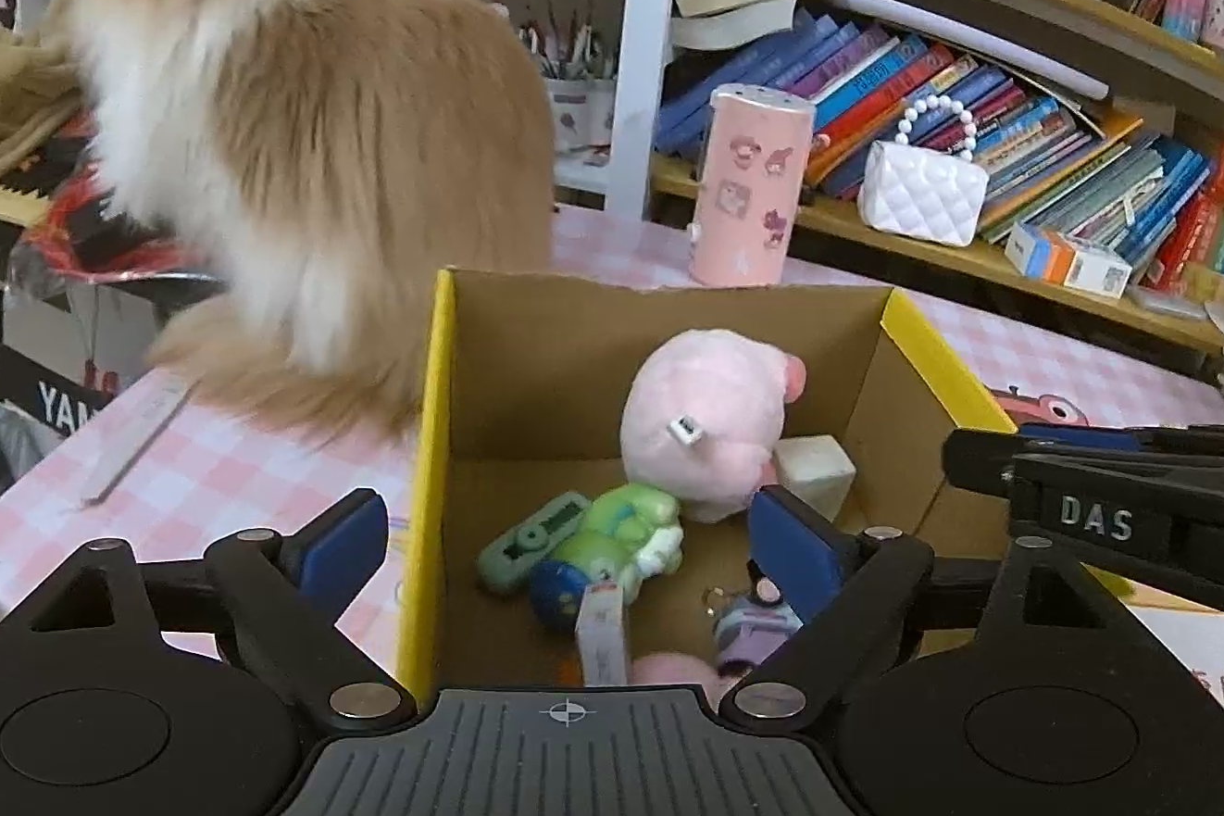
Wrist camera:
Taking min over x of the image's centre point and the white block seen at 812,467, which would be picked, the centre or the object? The centre.
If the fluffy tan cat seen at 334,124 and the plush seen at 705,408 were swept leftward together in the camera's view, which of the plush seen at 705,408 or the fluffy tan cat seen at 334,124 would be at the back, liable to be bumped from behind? The plush.
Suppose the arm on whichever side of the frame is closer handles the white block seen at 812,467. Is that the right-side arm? Yes.
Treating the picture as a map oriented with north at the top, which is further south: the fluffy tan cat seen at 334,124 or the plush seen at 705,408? The plush.
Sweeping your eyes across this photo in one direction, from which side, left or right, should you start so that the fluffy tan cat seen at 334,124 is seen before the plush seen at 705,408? Left.
